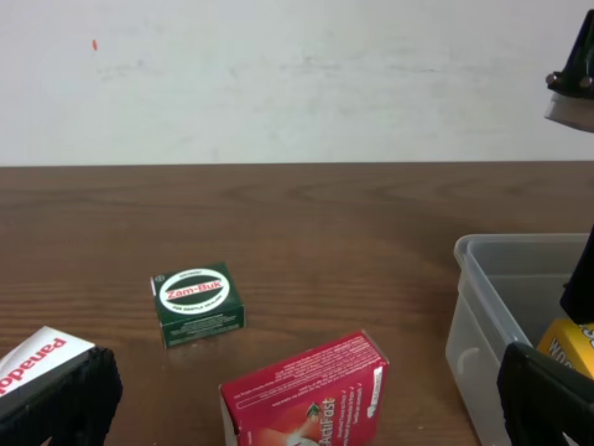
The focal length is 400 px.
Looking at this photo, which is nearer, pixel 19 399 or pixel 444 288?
pixel 19 399

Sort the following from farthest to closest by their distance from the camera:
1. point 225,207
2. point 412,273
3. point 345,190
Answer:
point 345,190, point 225,207, point 412,273

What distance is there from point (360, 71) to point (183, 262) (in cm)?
35.6

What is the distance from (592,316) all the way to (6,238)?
0.513 metres

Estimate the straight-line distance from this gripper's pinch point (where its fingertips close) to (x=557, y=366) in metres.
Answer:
0.054

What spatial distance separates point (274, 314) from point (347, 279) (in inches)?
3.26

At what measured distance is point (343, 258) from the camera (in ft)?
1.360

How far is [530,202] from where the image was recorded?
1.726 feet

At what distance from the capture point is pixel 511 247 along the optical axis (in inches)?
10.61

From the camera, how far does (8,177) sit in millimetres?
556

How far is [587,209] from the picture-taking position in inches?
20.16

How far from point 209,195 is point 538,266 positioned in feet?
1.246

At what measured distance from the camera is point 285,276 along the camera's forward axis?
387 millimetres

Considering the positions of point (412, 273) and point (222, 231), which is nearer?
point (412, 273)

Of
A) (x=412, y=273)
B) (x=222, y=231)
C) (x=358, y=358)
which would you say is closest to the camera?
(x=358, y=358)

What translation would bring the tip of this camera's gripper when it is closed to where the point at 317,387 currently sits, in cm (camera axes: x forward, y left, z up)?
(10.5, -1.0, -4.8)

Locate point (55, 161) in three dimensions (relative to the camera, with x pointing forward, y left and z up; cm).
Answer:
(59.4, 35.8, 9.1)

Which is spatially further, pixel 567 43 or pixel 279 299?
pixel 567 43

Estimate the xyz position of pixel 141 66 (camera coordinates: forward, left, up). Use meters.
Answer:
(0.536, 0.207, 0.209)

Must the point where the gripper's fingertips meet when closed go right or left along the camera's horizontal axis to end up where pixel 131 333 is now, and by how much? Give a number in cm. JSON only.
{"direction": "left", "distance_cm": 13.1}

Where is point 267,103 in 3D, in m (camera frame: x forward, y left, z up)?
(0.572, 0.041, 0.170)

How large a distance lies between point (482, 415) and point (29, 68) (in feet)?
2.080

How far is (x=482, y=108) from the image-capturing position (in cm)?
59.6

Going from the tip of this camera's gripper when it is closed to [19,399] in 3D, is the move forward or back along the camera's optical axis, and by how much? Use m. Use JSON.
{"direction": "back", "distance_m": 0.028}

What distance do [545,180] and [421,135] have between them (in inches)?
7.58

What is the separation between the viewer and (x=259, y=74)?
55.2cm

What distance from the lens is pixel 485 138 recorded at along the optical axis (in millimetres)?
621
